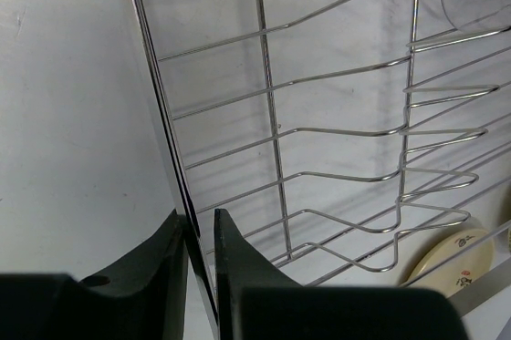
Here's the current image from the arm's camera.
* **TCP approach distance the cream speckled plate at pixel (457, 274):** 4.0 in.
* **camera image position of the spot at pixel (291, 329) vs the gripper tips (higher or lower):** Lower.
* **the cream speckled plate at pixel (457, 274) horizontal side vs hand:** Right.
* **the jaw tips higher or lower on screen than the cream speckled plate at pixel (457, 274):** Higher.
